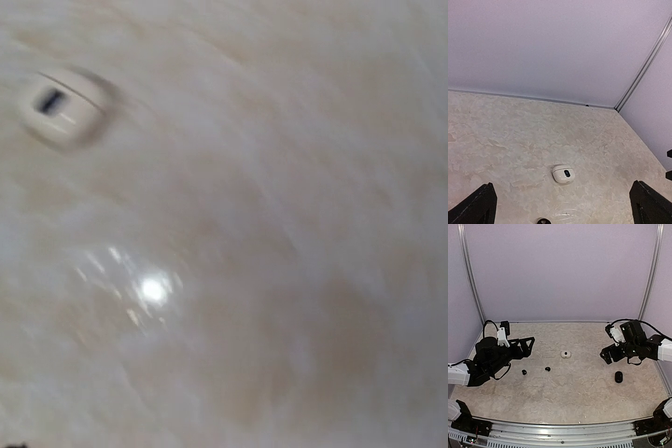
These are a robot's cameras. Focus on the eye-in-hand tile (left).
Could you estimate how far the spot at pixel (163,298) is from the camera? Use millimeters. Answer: 256
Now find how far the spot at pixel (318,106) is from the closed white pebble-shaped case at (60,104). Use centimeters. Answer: 16.2
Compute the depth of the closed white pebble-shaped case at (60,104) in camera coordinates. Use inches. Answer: 10.7
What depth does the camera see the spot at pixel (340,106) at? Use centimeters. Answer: 30.5
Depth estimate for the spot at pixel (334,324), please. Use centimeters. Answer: 25.3
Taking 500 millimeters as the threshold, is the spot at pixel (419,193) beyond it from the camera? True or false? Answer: false
